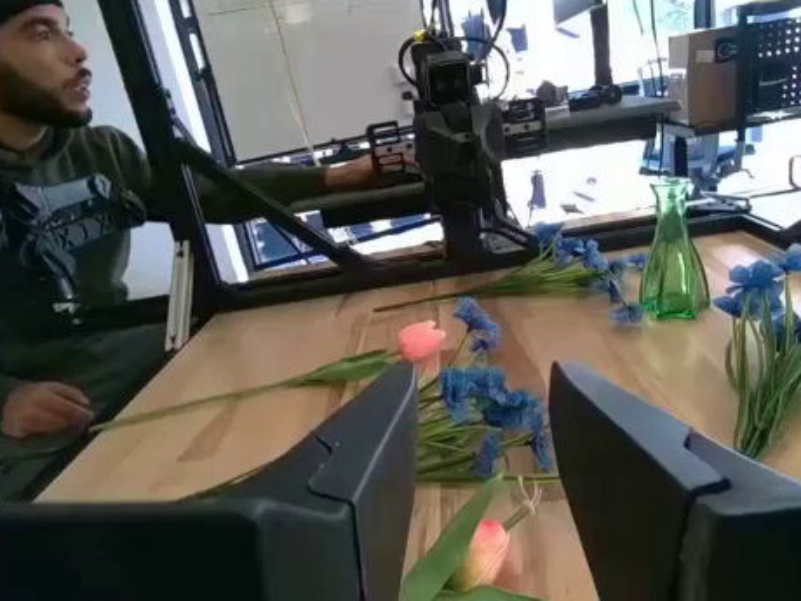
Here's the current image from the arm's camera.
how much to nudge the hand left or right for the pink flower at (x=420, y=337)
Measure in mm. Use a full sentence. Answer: Lining my fingers up with the pink flower at (x=420, y=337) takes a sideways move of 30 millimeters to the left.
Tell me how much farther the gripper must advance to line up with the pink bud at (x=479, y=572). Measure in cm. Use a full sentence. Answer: Depth-wise, along the approach, the pink bud at (x=479, y=572) lies in front of the fingers by 11 centimeters.
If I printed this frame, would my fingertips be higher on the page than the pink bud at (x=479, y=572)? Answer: Yes.
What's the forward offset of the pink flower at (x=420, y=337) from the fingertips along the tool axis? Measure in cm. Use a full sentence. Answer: The along-axis distance from the fingertips to the pink flower at (x=420, y=337) works out to 40 centimeters.
